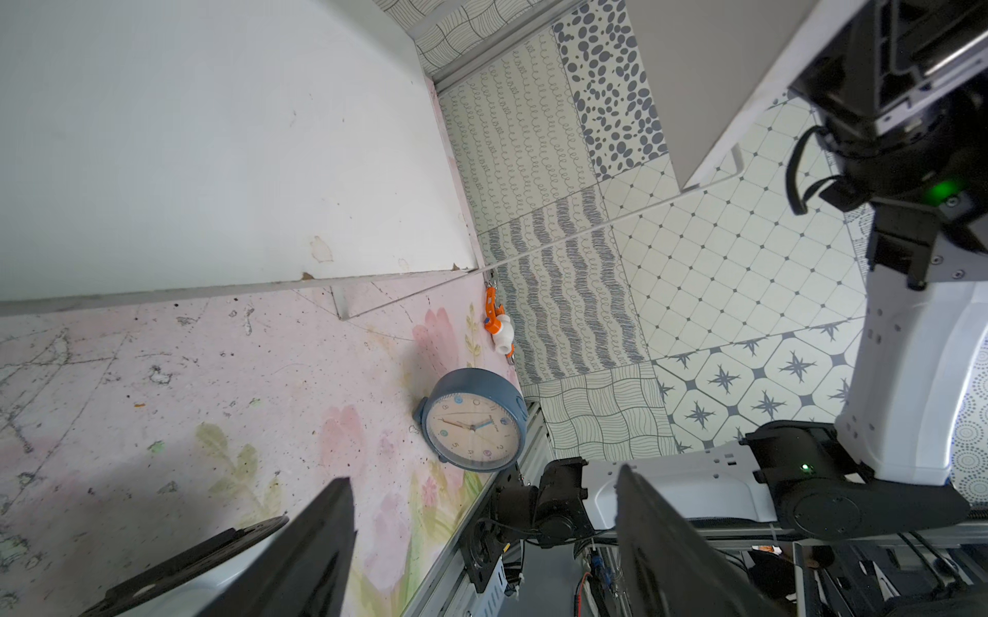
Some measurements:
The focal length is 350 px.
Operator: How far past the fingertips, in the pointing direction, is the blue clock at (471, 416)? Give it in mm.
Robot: 240 millimetres
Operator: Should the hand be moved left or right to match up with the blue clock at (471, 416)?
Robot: Left
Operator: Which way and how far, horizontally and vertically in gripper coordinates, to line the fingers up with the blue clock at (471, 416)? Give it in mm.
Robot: Left by 18 millimetres, down by 207 millimetres
